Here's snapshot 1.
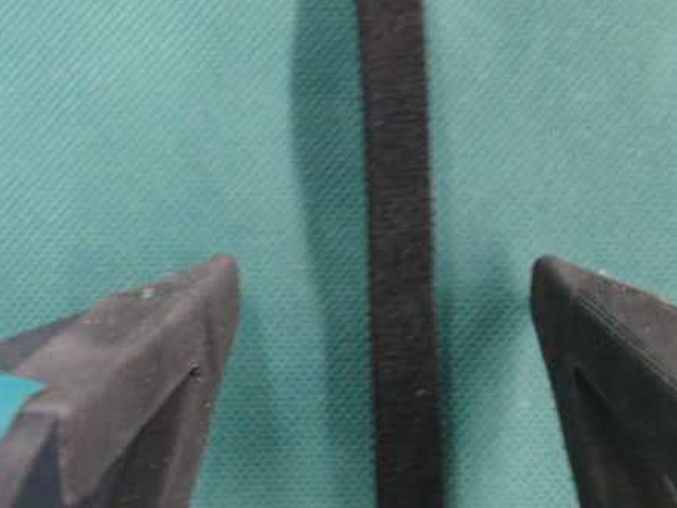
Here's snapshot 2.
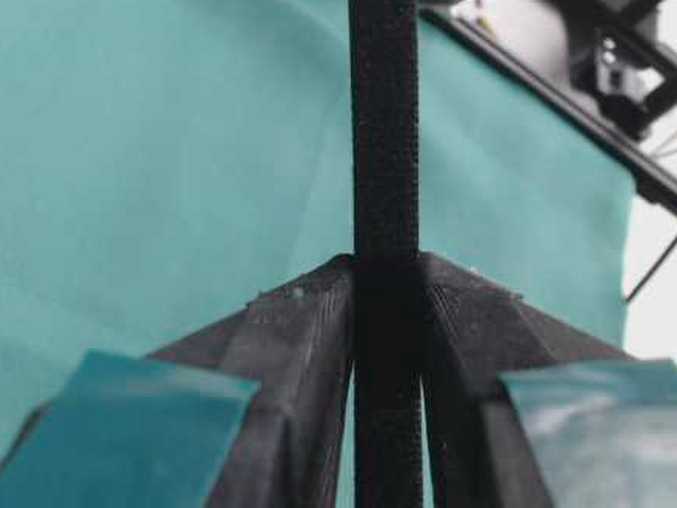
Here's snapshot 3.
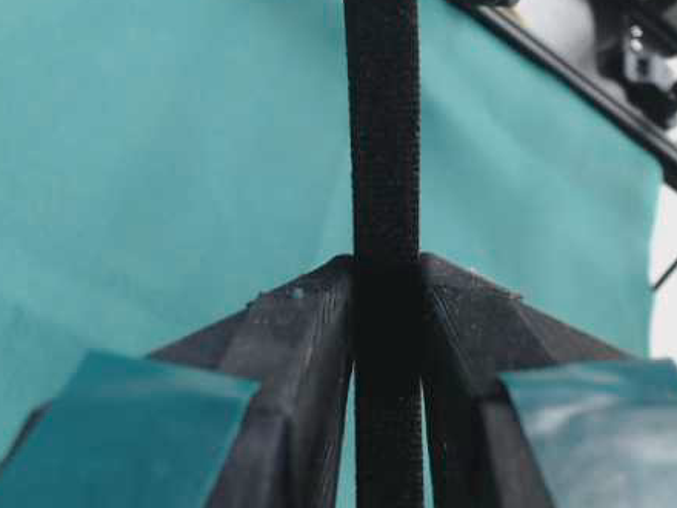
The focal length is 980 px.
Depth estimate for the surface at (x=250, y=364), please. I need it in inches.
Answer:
3.8
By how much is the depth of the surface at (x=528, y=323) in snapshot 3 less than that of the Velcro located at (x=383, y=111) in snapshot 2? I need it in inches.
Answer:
1.4
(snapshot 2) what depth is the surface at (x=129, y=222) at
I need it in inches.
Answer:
15.8
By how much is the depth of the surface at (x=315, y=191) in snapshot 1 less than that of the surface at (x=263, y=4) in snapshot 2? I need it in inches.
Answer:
13.7
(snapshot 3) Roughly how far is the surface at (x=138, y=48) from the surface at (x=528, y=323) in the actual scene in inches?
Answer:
14.1
